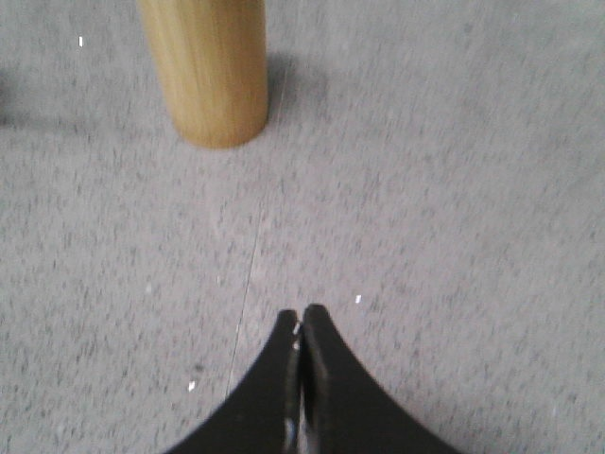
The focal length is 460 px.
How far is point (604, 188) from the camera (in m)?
0.354
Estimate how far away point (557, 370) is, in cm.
27.6
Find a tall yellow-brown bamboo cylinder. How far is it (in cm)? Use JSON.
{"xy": [206, 43], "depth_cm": 27.8}
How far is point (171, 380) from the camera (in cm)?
26.6
